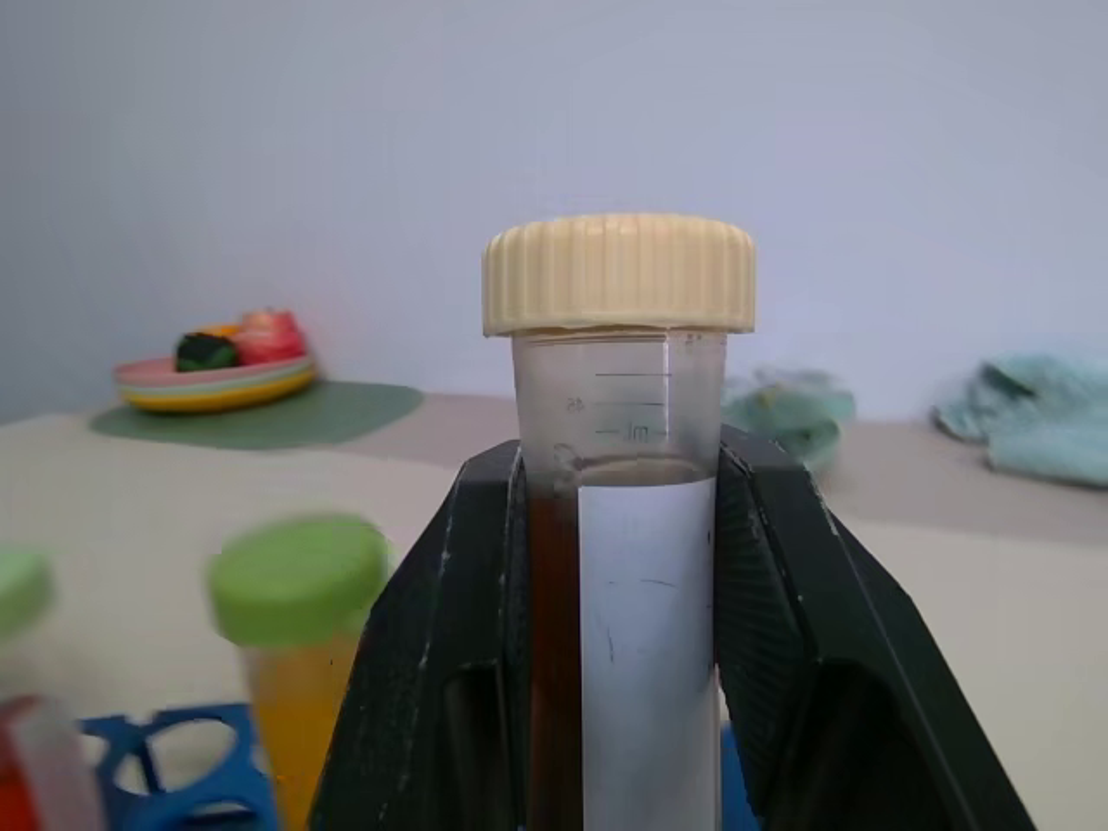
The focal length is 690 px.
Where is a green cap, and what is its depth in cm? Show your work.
Location: (298, 580)
Opposite edges: (212, 599), (387, 564)
Apparent size = sqrt((387 - 212)**2 + (599 - 564)**2) = 178 px
Actual size ~ 3.3 cm
Depth = focal length * actual size / apparent size = 690 * 3.3 / 178 = 12.8 cm
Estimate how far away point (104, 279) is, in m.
0.900
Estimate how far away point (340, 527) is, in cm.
13.7
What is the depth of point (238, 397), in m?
0.721
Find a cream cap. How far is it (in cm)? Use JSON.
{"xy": [606, 269], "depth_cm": 7.2}
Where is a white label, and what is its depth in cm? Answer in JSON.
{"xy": [648, 679], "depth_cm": 7.8}
